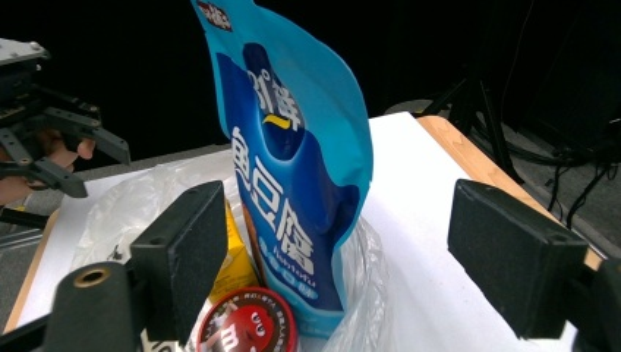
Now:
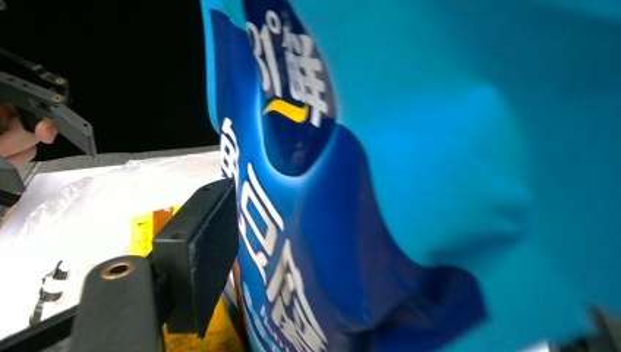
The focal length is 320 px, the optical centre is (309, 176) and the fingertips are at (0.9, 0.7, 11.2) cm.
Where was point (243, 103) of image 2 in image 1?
[248, 117]
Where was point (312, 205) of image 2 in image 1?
[298, 174]
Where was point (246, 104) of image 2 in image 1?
[250, 118]
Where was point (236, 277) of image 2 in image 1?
[252, 237]
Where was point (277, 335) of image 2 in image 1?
[285, 259]
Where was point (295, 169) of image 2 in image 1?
[286, 156]
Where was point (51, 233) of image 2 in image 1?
[106, 226]
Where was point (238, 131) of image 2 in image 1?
[245, 135]
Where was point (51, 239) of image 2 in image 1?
[106, 231]
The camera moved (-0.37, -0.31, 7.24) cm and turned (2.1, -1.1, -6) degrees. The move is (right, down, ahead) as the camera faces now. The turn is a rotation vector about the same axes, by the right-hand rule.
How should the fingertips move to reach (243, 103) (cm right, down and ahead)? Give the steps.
Same point in image 1: (248, 117)
Lens distortion: small
With the camera's turn undone = (248, 117) rotated by (-2.1, 1.1, 6) degrees = (261, 124)
Parallax in y = 124 - 103 = 21 px
Pixels from centre = 124 - 176 = -52 px
Depth = (focal length · move down - pixels from centre · move ahead) / parallax = (320 · (-0.31) - (-52) · 7.24) / 21 = (-99.2 - (-376.48)) / 21 = 277.28 / 21 = 13.2 cm
Right of the camera = (x - centre x) · depth / focal length = (243 - 309) · 13.2 / 320 = -2.7 cm
Down from the camera = (y - centre y) · depth / focal length = (103 - 176) · 13.2 / 320 = -3.0 cm
From the fingertips = (right, down, depth) - fingertips = (-2.7, -3.0, 13.2) - (0.9, 0.7, 11.2) = (-3.6, -3.7, 2.0) cm
Between the fingers? no
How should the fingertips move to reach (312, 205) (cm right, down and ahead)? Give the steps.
Same point in image 1: (298, 174)
Lens distortion: small
With the camera's turn undone = (298, 174) rotated by (-2.1, 1.1, 6) degrees = (304, 185)
Parallax in y = 185 - 205 = -20 px
Pixels from centre = 185 - 176 = 9 px
Depth = (focal length · move down - pixels from centre · move ahead) / parallax = (320 · (-0.31) - 9 · 7.24) / (-20) = (-99.2 - 65.16) / (-20) = -164.36 / (-20) = 8.2 cm
Right of the camera = (x - centre x) · depth / focal length = (312 - 309) · 8.2 / 320 = 0.1 cm
Down from the camera = (y - centre y) · depth / focal length = (205 - 176) · 8.2 / 320 = 0.7 cm
From the fingertips = (right, down, depth) - fingertips = (0.1, 0.7, 8.2) - (0.9, 0.7, 11.2) = (-0.8, 0.0, -3.0) cm
Between the fingers? maybe
